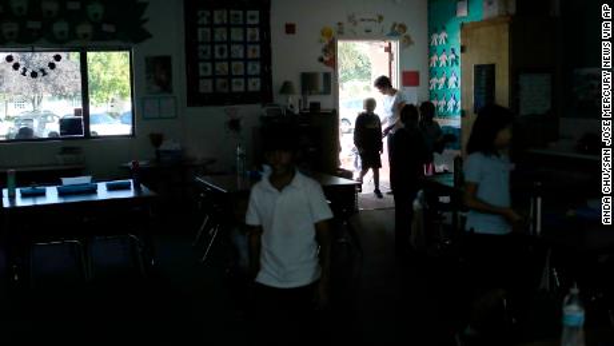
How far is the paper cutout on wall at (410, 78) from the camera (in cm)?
1189.1
